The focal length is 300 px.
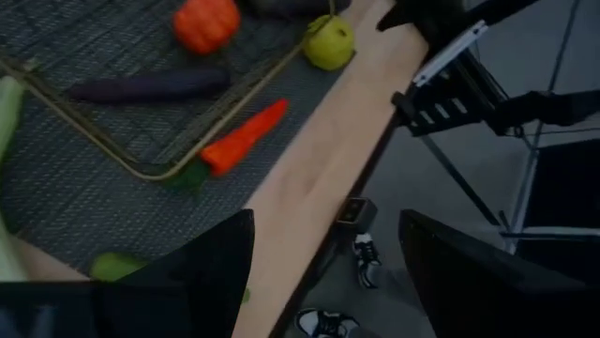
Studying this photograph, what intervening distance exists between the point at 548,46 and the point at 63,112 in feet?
13.332

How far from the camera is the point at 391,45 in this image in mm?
578

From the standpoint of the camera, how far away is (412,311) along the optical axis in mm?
1666

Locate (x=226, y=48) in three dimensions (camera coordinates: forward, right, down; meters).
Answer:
(0.407, -0.102, -0.166)

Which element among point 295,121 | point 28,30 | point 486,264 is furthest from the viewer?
point 295,121

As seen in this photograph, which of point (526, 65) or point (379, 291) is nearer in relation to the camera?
point (379, 291)

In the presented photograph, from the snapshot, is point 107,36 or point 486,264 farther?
point 107,36

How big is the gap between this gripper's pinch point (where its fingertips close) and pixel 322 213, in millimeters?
346

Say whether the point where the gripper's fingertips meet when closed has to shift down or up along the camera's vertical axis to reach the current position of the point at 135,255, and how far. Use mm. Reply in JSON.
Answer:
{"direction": "down", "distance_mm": 71}

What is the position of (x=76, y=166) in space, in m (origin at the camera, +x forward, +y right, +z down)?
(0.308, -0.232, -0.005)

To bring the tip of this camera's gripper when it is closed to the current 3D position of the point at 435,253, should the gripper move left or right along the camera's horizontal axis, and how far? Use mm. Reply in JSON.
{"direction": "right", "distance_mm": 26}

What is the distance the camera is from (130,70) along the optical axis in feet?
1.133

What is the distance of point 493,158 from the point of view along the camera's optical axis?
237.7 cm

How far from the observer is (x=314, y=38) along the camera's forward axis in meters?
0.431

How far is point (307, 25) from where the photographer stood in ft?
1.574

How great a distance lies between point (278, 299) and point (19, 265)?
273mm

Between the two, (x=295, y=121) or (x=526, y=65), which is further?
(x=526, y=65)

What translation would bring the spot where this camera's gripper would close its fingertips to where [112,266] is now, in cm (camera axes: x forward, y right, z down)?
(18.4, -19.5, 7.3)

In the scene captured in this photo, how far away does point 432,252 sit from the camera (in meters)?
0.084

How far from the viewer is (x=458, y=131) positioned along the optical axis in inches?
86.05

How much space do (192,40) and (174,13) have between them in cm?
7.2

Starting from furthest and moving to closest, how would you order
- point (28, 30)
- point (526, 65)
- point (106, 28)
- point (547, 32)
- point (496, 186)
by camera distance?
point (547, 32) > point (526, 65) > point (496, 186) > point (106, 28) > point (28, 30)

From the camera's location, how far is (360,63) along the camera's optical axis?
53.0 centimetres

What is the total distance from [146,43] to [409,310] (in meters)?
1.763

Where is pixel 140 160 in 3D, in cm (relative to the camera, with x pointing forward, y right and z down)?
(33.9, -18.2, -1.3)

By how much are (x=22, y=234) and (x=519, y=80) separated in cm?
336.0

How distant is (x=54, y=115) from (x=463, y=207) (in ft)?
7.529
